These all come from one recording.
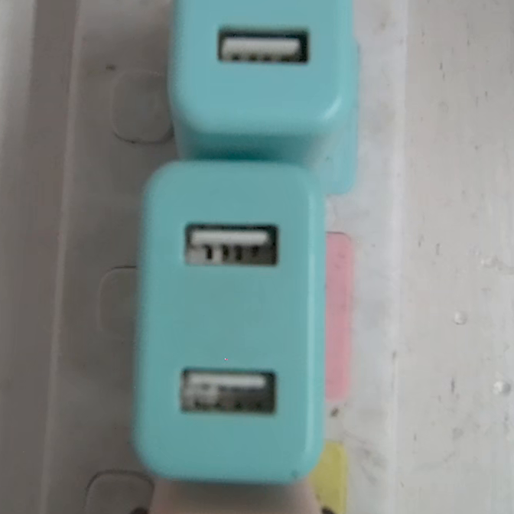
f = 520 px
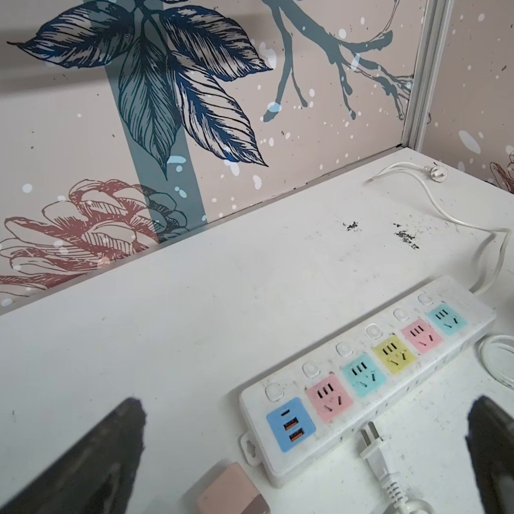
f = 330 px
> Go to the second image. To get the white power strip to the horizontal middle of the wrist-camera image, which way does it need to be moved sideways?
left
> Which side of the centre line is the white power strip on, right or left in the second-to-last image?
left
